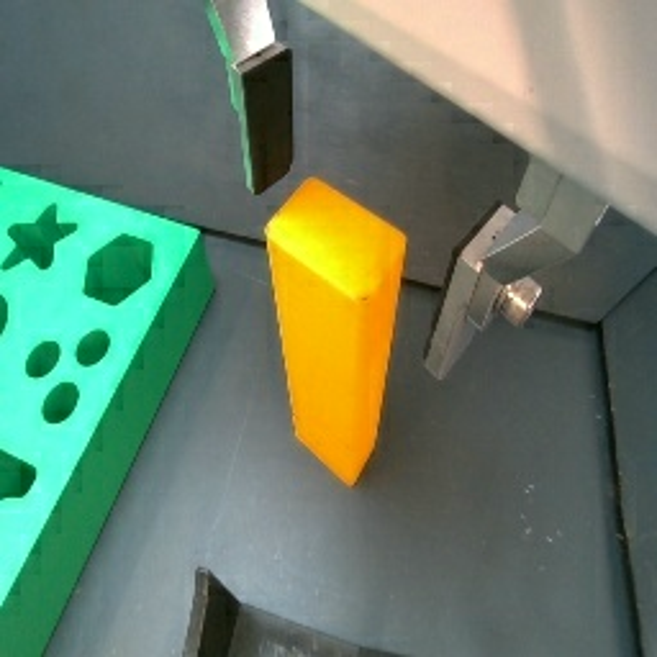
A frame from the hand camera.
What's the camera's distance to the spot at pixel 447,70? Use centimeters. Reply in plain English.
Its depth is about 7.3 cm.
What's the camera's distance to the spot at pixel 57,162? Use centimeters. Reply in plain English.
Its depth is about 39.0 cm.
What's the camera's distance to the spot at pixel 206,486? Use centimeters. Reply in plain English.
Its depth is about 26.9 cm.
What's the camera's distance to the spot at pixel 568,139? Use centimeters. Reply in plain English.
Its depth is about 6.5 cm.
